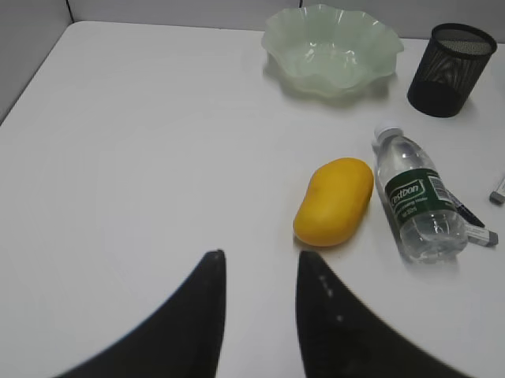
Operator: where's the bottle relative to the fingertips? xyz in inches, axes x right, y down, z forward
Robot: 6.5, 0.4, 9.8
Operator: What translation, in inches, carries the fingertip point onto the mango? Express it along the camera axes: x right, y down, z forward.
Robot: 2.8, 0.2, 10.1
